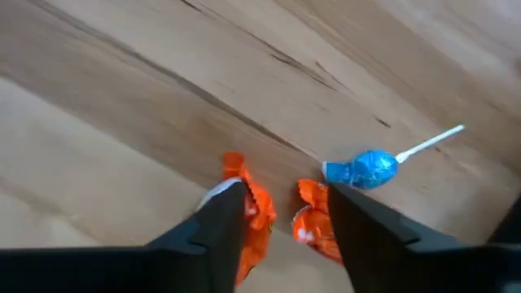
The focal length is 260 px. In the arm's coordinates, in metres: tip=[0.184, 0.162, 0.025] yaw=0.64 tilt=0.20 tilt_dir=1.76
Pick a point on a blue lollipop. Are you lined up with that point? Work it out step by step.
Blue lollipop: at (364, 169)
Where the gripper would land: (279, 168)
Offset right in the image ≈ 0.043 m
Offset up in the image ≈ 0.002 m
Image right, in the arm's axes = (cos(yaw), sin(yaw)) = (cos(0.64), sin(0.64)) = (0.802, 0.597)
Image up, in the arm's axes = (-sin(yaw), cos(yaw)) = (-0.597, 0.802)
Move = offset right × image right + offset up × image up = 0.043 × (0.802, 0.597) + 0.002 × (-0.597, 0.802) = (0.033, 0.027) m
Goal = tip + move = (0.184, 0.162) + (0.033, 0.027) = (0.217, 0.189) m
Distance to move = √(0.033² + 0.027²) = 0.043 m
Lined up (within 0.02 m)? 0.043 ≥ 0.02, so no
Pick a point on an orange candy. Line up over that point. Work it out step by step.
Orange candy: at (254, 213)
Where the gripper would land: (279, 168)
Offset right in the image ≈ -0.015 m
Offset up in the image ≈ -0.012 m
Image right, in the arm's axes = (cos(yaw), sin(yaw)) = (cos(0.64), sin(0.64)) = (0.802, 0.597)
Image up, in the arm's axes = (-sin(yaw), cos(yaw)) = (-0.597, 0.802)
Move = offset right × image right + offset up × image up = -0.015 × (0.802, 0.597) + (-0.012) × (-0.597, 0.802) = (-0.005, -0.019) m
Goal = tip + move = (0.184, 0.162) + (-0.005, -0.019) = (0.179, 0.143) m
Distance to move = √((-0.005)² + (-0.019)²) = 0.01965 m
Lined up before the move (within 0.02 m)? 0.01965 < 0.02, so yes
